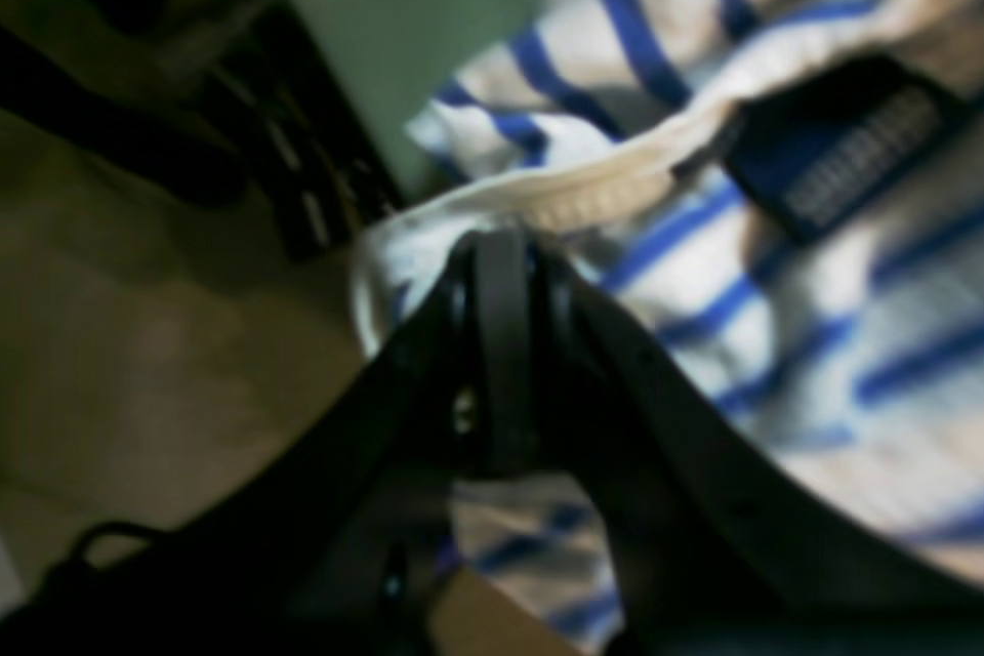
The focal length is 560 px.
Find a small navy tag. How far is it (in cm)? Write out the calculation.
Position in the image: (835, 135)
Edges: (753, 200), (907, 72)
Size in pixels = sqrt((907 - 753)**2 + (200 - 72)**2) = 200 px
Real size ~ 5.3 cm
Distance from the camera = focal length * real size / size in pixels = 560 * 5.3 / 200 = 14.8 cm
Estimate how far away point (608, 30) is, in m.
0.15
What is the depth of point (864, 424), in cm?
14.9
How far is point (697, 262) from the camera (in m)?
0.15
